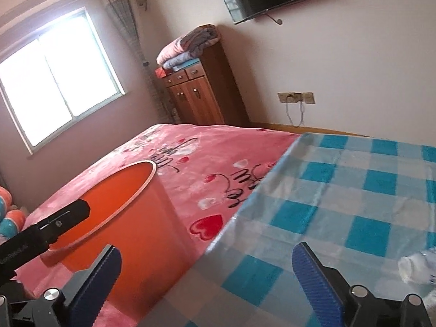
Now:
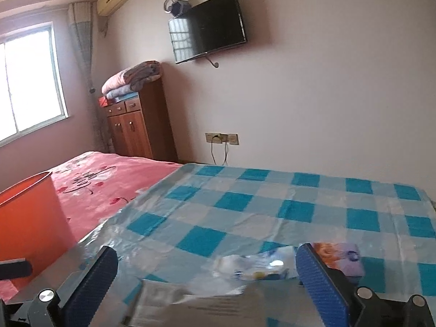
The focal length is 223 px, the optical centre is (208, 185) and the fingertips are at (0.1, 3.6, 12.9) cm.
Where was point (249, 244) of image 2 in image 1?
[415, 237]
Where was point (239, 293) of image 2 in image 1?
out of view
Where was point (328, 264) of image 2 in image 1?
out of view
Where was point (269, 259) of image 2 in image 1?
out of view
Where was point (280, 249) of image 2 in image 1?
out of view
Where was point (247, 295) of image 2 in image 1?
out of view
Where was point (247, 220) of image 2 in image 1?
[404, 206]
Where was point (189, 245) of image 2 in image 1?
[359, 243]
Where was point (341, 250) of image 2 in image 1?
out of view
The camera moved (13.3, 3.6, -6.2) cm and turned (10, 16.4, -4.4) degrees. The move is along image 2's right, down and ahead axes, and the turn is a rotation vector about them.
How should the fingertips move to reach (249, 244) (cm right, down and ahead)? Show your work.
Match in image 1: (415, 237)
Lens distortion: too large to triangulate
Depth by eye ≈ 28.5 cm
Right of the camera ≈ 5.3 cm
Down from the camera ≈ 7.8 cm
From the fingertips = (right, down, depth) − fingertips = (5.3, 7.8, 28.5) − (0.1, 3.6, 12.9) = (5.2, 4.2, 15.6) cm
Is that point where the fingertips would close? no
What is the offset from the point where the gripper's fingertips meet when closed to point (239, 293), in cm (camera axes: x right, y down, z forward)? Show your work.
Match in image 1: out of view, so can't triangulate
Depth by eye ≈ 19.1 cm
Right of the camera ≈ 2.9 cm
Down from the camera ≈ 10.2 cm
From the fingertips = (right, down, depth) − fingertips = (2.9, 10.2, 19.1) − (0.1, 3.6, 12.9) = (2.8, 6.6, 6.2) cm
Is that point where the fingertips would close? no
